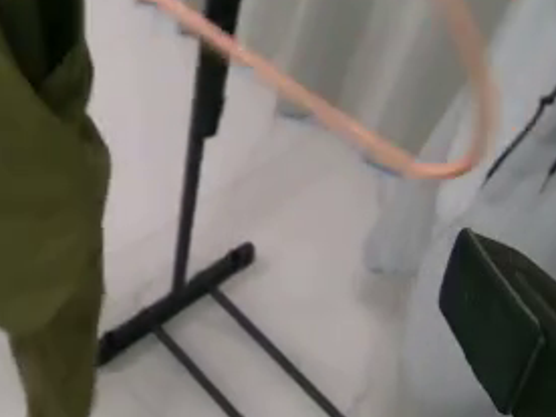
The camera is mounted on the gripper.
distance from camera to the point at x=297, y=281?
1.38 metres
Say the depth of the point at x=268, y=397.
1.20 metres
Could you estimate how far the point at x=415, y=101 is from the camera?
1.47 metres
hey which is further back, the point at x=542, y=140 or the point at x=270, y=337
The point at x=270, y=337
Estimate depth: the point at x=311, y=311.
1.34 metres
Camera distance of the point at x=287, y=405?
1.19 metres
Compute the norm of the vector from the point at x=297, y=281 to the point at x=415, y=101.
0.45 metres
